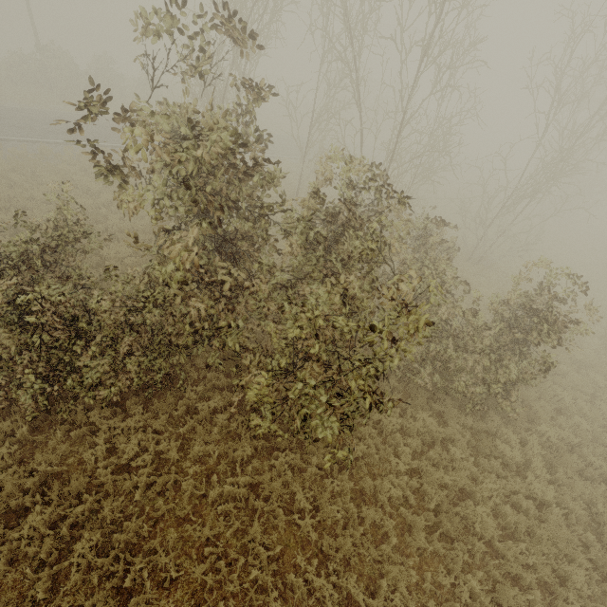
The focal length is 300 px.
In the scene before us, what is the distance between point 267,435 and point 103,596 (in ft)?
13.4

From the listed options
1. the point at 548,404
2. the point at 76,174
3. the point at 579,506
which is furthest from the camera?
the point at 76,174

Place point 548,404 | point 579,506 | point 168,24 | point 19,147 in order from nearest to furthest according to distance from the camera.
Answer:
point 168,24, point 579,506, point 548,404, point 19,147

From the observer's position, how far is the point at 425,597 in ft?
20.5

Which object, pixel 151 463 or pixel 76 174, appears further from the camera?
pixel 76 174

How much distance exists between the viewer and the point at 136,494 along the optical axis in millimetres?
6273

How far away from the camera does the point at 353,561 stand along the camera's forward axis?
6.43 m

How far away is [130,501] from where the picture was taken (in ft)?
21.1

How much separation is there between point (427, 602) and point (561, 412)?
8495mm

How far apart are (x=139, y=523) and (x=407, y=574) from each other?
5666 millimetres

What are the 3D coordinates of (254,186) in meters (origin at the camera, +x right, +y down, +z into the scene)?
(-1.08, -2.58, 6.68)

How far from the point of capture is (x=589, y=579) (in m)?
7.05

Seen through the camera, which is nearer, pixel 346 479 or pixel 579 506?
pixel 346 479

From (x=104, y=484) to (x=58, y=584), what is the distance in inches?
63.3

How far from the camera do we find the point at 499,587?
662cm

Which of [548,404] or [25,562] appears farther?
[548,404]

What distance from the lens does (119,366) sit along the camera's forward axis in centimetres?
675

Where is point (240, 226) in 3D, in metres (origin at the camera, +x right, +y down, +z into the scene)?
(-1.39, -1.71, 6.71)

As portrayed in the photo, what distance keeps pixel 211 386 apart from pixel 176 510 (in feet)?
9.89

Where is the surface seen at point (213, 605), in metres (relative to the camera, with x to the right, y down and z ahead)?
(-1.63, 5.51, 5.54)

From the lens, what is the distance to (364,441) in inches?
321
